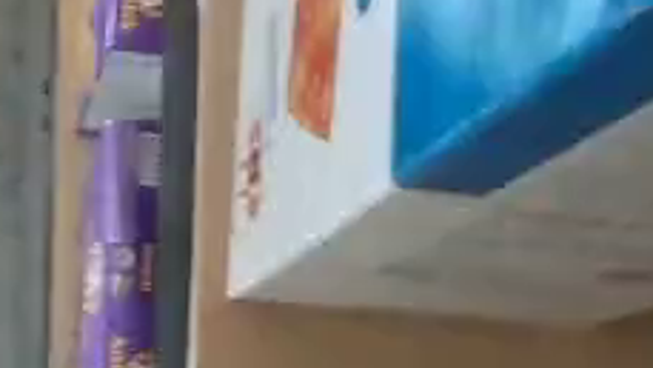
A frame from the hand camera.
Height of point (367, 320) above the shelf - 0 millimetres
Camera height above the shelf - 327 millimetres
